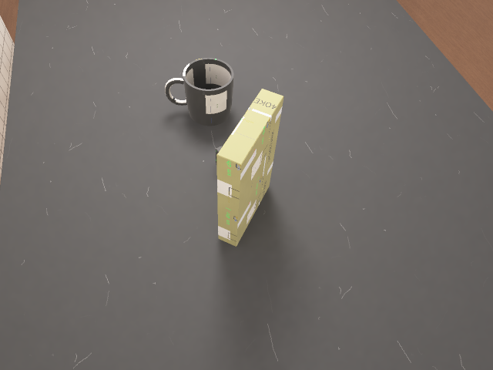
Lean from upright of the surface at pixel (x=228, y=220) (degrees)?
0
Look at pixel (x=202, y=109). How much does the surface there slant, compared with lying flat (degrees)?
87
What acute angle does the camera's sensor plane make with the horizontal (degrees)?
35
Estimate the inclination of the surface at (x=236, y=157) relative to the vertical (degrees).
89
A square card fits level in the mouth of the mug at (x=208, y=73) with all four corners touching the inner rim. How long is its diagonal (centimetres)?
8.3
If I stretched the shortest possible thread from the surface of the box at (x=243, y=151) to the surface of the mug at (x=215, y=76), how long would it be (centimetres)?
14.1
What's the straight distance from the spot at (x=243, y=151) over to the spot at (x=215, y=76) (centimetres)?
35.5
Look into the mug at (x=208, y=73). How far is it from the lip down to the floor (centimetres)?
8.7
